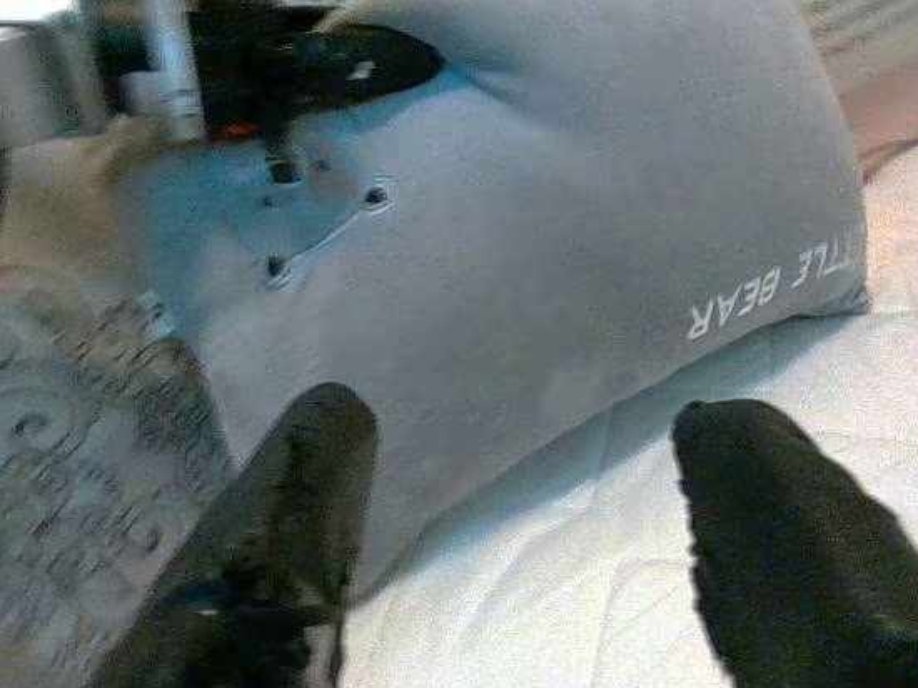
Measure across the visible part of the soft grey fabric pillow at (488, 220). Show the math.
Actual size ≈ 35.2 cm
Edges: (209, 376), (811, 41)
Size in the image = √((811 - 209)² + (376 - 41)²) = 689 px
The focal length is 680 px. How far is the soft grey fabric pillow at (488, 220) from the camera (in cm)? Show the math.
Depth = focal length × actual size / size in the image = 680 × 35.2 / 689 = 34.7 cm
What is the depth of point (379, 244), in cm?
30.1
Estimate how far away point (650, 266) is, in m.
0.339
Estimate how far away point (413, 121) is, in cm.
30.6
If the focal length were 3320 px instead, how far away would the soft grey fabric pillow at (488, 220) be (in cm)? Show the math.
Depth = focal length × actual size / size in the image = 3320 × 35.2 / 689 = 169.6 cm
